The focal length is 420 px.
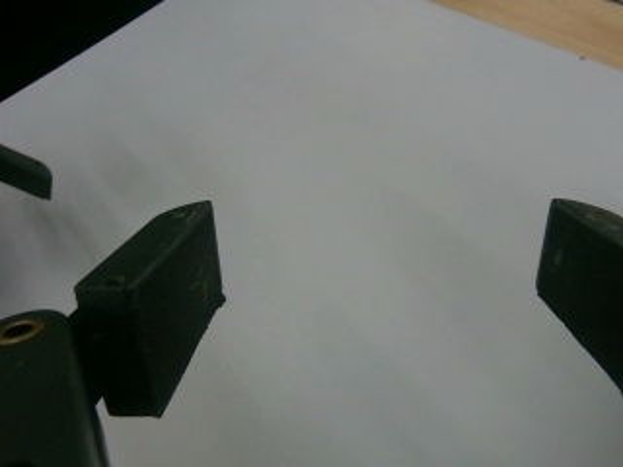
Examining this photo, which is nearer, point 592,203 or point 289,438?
point 289,438

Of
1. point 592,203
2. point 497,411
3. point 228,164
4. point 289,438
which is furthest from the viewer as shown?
point 228,164

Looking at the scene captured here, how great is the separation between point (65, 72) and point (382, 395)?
451 mm

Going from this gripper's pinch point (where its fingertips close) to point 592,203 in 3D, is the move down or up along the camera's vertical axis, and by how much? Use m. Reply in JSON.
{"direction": "up", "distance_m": 0.024}

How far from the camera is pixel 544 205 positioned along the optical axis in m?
0.242

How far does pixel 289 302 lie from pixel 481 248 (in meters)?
0.117

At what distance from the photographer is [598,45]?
325 millimetres

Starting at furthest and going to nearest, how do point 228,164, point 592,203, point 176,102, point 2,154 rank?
1. point 176,102
2. point 228,164
3. point 2,154
4. point 592,203

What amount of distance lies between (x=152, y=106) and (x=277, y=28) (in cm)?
13.8

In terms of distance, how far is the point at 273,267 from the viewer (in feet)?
0.877

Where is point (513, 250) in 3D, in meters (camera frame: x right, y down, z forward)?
(0.115, 0.010, 0.232)

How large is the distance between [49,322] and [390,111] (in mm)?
282

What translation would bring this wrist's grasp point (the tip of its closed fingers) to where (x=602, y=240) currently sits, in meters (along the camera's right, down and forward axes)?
(0.037, -0.005, -0.034)

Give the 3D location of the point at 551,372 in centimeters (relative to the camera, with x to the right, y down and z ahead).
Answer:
(11.7, 6.8, 19.5)

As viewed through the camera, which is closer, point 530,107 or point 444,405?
point 444,405

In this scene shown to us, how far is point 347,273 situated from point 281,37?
0.844 ft

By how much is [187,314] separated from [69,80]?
0.451 metres

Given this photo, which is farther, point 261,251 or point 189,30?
point 189,30

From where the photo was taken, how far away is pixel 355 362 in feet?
0.733

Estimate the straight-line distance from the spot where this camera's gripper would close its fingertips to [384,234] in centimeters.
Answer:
15.1

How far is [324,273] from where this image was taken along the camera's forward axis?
0.256m

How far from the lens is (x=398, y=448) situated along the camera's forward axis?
0.645ft

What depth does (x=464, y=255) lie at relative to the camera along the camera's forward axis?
23.8cm

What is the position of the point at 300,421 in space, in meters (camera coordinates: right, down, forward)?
(-0.005, 0.095, 0.216)

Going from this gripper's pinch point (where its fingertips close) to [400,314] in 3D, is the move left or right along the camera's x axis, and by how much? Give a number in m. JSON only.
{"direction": "right", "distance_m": 0.030}

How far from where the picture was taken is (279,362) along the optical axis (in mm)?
235

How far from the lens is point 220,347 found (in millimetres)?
249
